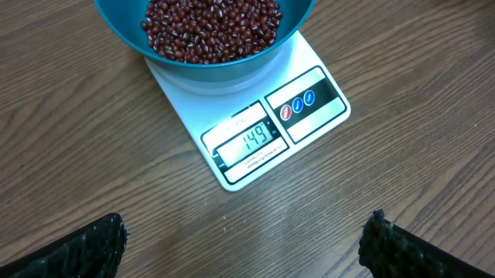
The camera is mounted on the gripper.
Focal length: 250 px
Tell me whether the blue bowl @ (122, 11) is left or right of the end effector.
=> left
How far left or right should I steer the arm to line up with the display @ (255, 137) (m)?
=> right by 0.007
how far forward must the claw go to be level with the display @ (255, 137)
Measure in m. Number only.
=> 0.147
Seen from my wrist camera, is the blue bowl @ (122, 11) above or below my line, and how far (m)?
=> up by 0.077
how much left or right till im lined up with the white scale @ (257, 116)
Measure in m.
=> right by 0.009
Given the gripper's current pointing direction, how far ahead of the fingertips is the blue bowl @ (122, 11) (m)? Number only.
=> 0.155
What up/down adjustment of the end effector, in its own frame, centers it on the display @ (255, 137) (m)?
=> down by 0.032
